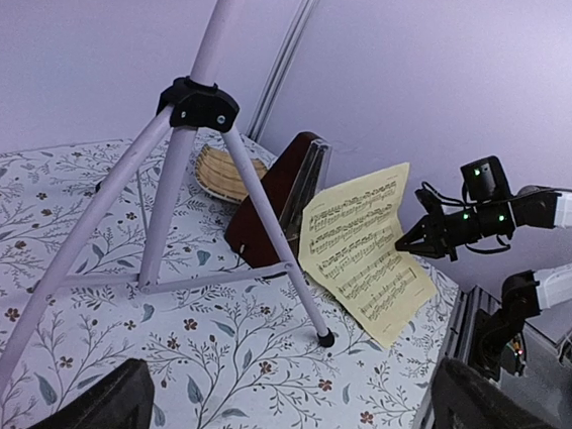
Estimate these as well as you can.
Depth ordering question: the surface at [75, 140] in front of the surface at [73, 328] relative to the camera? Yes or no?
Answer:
no
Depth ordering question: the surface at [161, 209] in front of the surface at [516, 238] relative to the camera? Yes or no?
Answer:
yes
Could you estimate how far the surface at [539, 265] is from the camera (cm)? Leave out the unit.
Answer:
64.6
